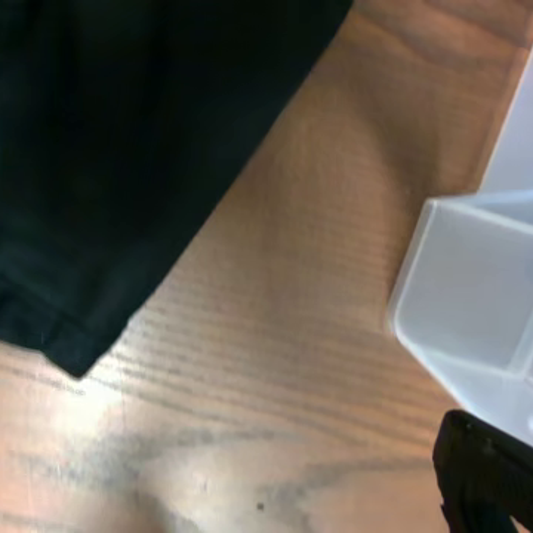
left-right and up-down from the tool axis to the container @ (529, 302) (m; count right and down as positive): [0.160, 0.044]
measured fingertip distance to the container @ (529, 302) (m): 0.209
